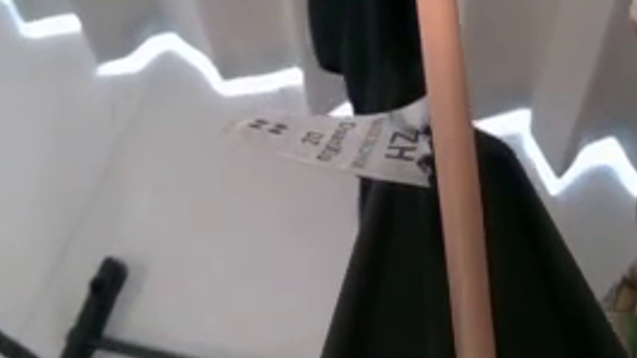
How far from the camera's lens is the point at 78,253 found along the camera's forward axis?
1341 mm

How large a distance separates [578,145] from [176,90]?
2.366 feet

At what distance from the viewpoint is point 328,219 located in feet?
4.35

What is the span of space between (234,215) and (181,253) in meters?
0.11

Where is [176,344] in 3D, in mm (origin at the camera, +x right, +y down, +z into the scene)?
(-223, 261, 1257)

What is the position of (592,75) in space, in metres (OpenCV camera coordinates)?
(0.397, -0.150, 1.107)

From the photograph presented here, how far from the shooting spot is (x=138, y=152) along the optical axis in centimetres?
141.5

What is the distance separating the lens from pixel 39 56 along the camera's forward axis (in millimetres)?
1519

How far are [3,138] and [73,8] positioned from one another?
282mm

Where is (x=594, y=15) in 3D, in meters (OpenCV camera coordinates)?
(0.372, -0.221, 1.028)

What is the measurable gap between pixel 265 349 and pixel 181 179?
1.121 feet

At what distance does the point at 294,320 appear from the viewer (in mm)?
1255

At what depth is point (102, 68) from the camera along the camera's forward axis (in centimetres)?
149.2

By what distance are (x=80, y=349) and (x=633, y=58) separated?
0.93 metres

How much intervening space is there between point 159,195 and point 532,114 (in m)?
0.65

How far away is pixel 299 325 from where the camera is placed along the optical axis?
49.29 inches

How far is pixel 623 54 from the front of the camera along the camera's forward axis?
1.06 m

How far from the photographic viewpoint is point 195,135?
1.42 m
